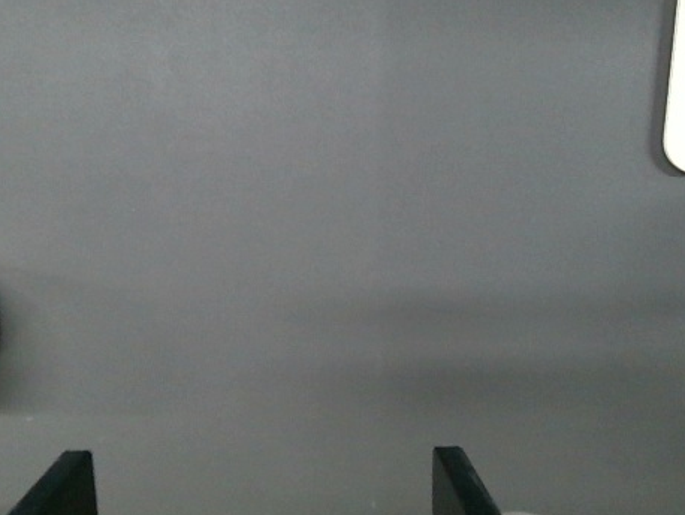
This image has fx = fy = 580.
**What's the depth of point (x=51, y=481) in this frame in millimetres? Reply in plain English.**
I'd estimate 126 mm.

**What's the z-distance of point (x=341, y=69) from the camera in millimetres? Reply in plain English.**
Depth: 551 mm.

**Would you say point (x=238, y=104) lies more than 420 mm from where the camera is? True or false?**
True.

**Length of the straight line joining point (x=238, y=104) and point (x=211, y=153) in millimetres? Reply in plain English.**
My estimate is 54 mm.

